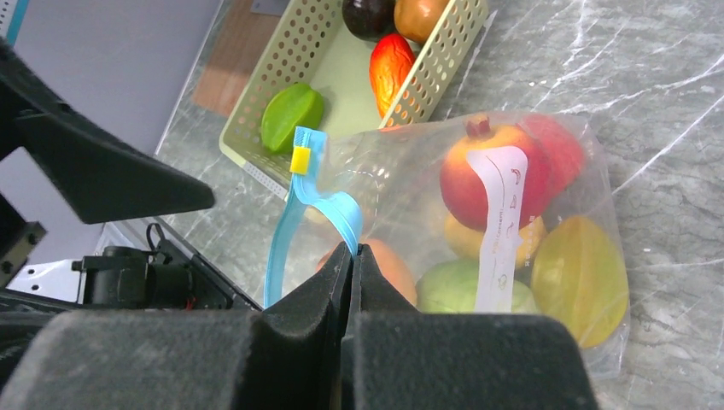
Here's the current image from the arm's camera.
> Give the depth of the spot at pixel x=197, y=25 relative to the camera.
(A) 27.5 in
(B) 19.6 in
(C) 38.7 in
A
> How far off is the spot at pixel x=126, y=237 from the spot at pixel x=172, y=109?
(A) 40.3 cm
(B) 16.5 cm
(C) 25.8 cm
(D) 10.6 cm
C
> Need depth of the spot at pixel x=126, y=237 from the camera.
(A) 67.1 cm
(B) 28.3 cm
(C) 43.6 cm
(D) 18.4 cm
A
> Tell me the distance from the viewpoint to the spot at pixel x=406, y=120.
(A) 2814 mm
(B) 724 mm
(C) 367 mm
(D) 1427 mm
C
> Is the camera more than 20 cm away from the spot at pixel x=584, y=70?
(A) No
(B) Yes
B
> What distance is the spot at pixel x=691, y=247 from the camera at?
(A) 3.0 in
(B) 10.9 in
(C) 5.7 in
B
